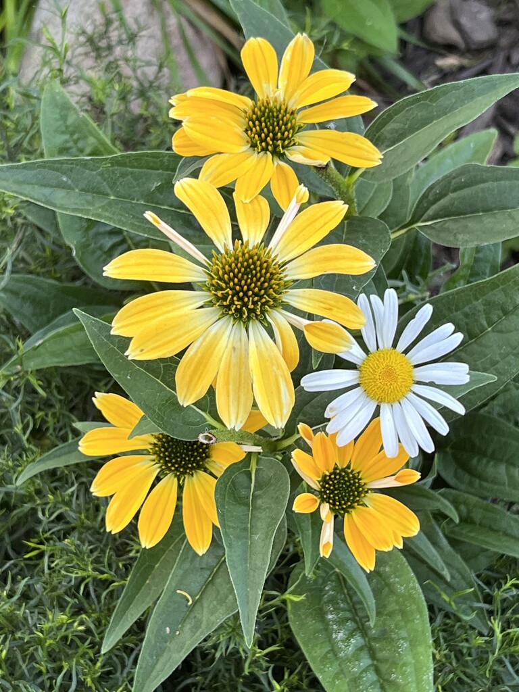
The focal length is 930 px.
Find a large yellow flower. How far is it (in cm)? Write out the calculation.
Location: (239, 300)
Opposite edges: (136, 358), (345, 209)
Size in pixels = √((345 − 136)² + (358 − 209)²) = 257 px
Real size ≈ 8.7 cm
Distance from the camera = focal length × real size / size in pixels = 930 × 8.7 / 257 = 31.5 cm
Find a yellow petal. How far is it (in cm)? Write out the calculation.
Location: (235, 379)
Opposite edges: (232, 428), (236, 322)
Size in pixels = √((236 − 232)² + (428 − 322)²) = 106 px
Real size ≈ 3.5 cm
Distance from the camera = focal length × real size / size in pixels = 930 × 3.5 / 106 = 30.7 cm
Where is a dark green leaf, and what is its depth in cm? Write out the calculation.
Location: (250, 528)
Opposite edges: (247, 644), (261, 456)
Size in pixels = √((261 − 247)² + (644 − 456)²) = 189 px
Real size ≈ 6.3 cm
Distance from the camera = focal length × real size / size in pixels = 930 × 6.3 / 189 = 31.0 cm
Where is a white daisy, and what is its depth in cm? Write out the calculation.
Location: (392, 378)
Opposite edges: (342, 445), (431, 307)
Size in pixels = √((431 − 342)² + (445 − 307)²) = 164 px
Real size ≈ 5.9 cm
Distance from the camera = focal length × real size / size in pixels = 930 × 5.9 / 164 = 33.5 cm
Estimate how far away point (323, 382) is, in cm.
32.6
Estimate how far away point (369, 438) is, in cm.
34.0
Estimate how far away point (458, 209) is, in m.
0.350
